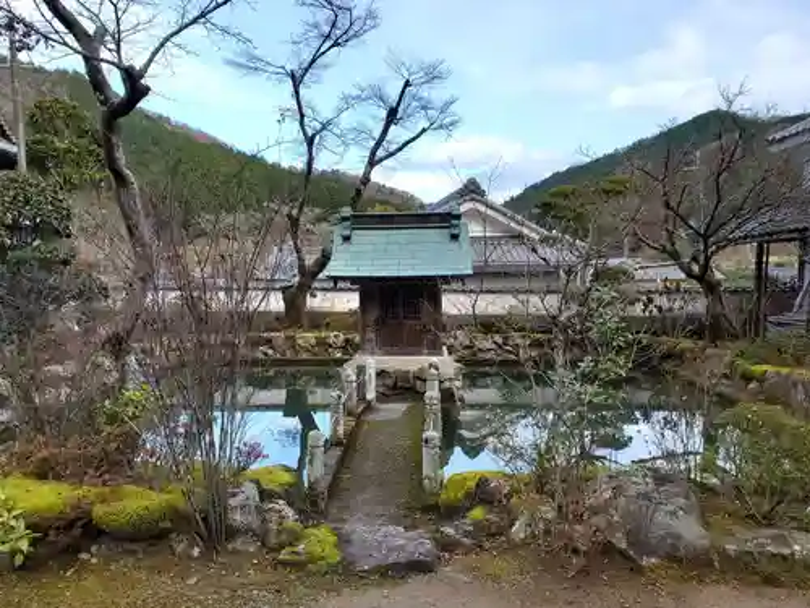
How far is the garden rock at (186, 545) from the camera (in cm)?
427.7
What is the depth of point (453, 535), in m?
4.543
